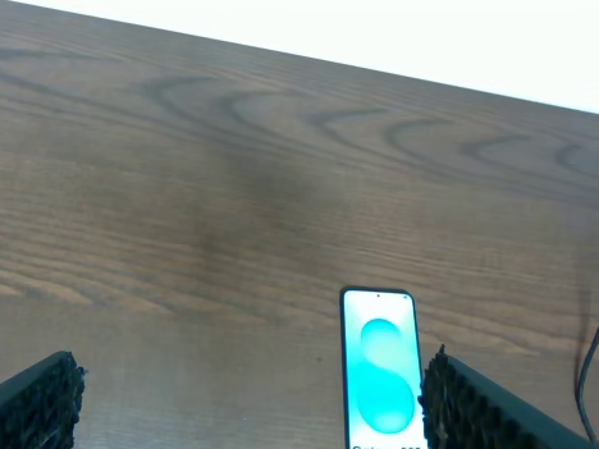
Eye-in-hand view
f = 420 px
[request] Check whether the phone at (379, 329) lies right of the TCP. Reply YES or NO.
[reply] YES.
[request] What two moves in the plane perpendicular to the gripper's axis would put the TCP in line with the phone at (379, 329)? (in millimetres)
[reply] Move the gripper 119 mm to the right and 192 mm down.
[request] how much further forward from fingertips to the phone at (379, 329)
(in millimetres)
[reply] That'd be 248 mm.
